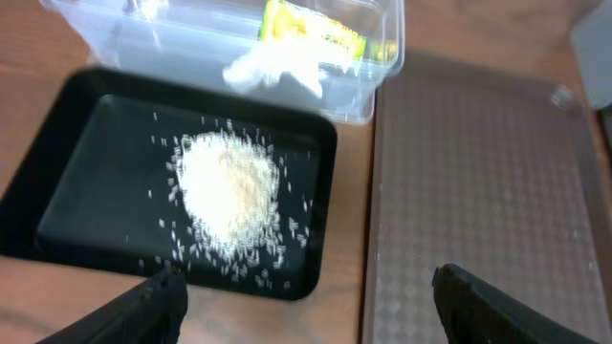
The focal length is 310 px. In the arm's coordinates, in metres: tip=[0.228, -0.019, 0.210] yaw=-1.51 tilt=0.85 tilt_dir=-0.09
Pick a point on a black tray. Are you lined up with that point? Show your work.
Black tray: pixel (81, 215)
Going straight down, the gripper lands at: (265, 291)
Gap right in the picture ≈ -0.178 m
Gap up in the picture ≈ 0.063 m
Picture right, in the arm's axes = (cos(yaw), sin(yaw)) = (cos(-1.51), sin(-1.51)) = (0.061, -0.998)
Picture up, in the arm's axes = (-sin(yaw), cos(yaw)) = (0.998, 0.061)
Move = gap right × picture right + gap up × picture up = -0.178 × (0.061, -0.998) + 0.063 × (0.998, 0.061) = (0.052, 0.181) m
Goal = tip + move = (0.228, -0.019) + (0.052, 0.181) = (0.280, 0.162) m
Length of the move = √(0.052² + 0.181²) = 0.188 m
Lined up (within 0.02 m)? 0.188 ≥ 0.02, so no
